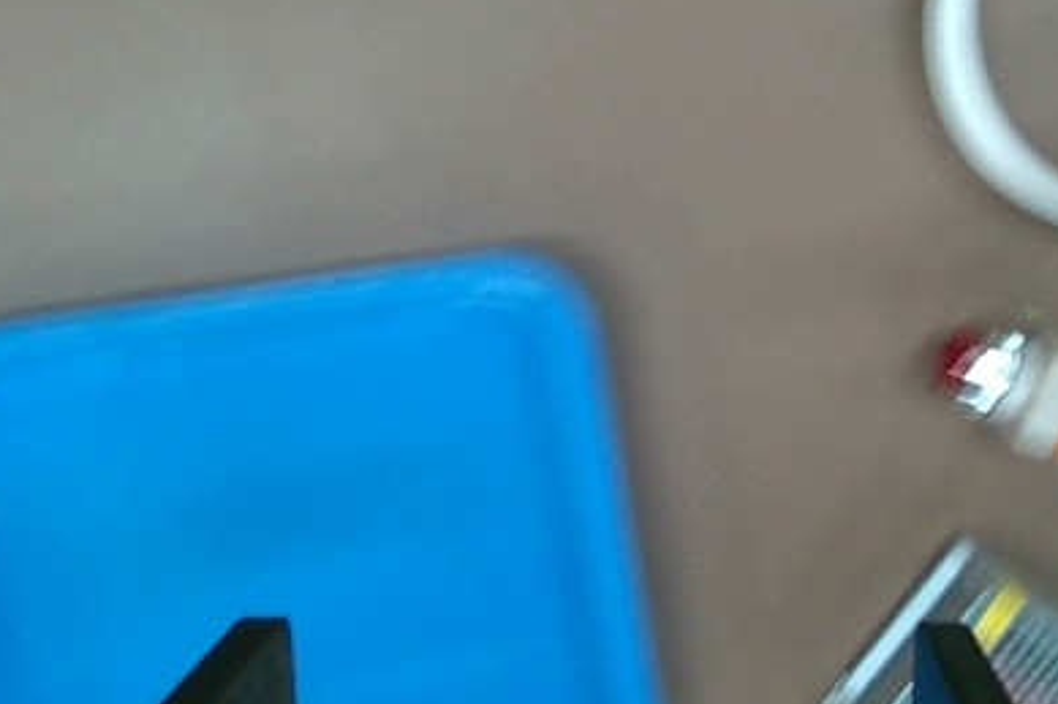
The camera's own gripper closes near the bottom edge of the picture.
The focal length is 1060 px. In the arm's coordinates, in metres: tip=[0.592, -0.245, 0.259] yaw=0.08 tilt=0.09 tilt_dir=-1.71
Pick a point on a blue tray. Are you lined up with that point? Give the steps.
Blue tray: at (47, 501)
Spot straight below the gripper: (656, 320)
Error right in the image ≈ -0.262 m
Error up in the image ≈ -0.076 m
Image right, in the arm's axes = (cos(yaw), sin(yaw)) = (cos(0.08), sin(0.08)) = (0.997, 0.080)
Image up, in the arm's axes = (-sin(yaw), cos(yaw)) = (-0.080, 0.997)
Move = error right × image right + error up × image up = -0.262 × (0.997, 0.080) + (-0.076) × (-0.080, 0.997) = (-0.255, -0.097) m
New position = tip + move = (0.592, -0.245) + (-0.255, -0.097) = (0.337, -0.342) m
Distance to move = √((-0.255)² + (-0.097)²) = 0.273 m
Lined up (within 0.02 m)? 0.273 ≥ 0.02, so no
